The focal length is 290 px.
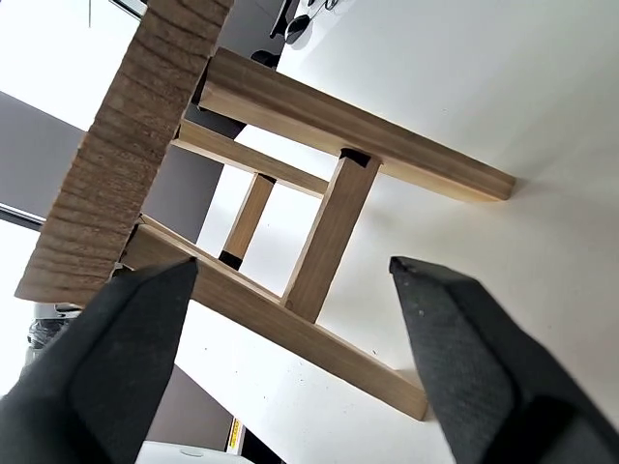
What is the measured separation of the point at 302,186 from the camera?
324 millimetres

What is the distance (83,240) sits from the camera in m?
0.116

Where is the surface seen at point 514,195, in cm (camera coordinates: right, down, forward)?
(14.0, -3.5, 19.6)

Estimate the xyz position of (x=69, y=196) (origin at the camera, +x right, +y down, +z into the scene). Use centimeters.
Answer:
(-8.8, -1.9, 11.0)

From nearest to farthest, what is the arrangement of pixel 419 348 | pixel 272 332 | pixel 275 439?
1. pixel 419 348
2. pixel 272 332
3. pixel 275 439

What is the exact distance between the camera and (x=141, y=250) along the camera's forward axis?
128mm

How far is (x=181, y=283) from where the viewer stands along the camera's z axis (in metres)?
0.089

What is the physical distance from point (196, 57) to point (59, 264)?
97mm

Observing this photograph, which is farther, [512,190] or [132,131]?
[512,190]

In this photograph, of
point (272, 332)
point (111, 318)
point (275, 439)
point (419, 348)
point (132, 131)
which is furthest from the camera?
point (275, 439)

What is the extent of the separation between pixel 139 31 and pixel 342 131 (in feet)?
0.290

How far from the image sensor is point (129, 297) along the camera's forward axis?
64mm

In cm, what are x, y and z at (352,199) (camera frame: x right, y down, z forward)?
(2.5, -2.6, 15.4)

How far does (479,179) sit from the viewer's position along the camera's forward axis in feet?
0.615

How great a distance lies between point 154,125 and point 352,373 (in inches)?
6.39

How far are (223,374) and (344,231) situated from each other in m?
0.418

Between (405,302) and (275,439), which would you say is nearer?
(405,302)

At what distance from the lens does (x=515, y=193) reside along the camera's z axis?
19.6cm

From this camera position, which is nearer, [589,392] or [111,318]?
[111,318]

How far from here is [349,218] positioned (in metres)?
0.154

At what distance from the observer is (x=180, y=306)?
0.290 feet

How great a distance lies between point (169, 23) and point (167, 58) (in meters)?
0.012

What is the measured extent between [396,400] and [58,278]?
19.1 cm
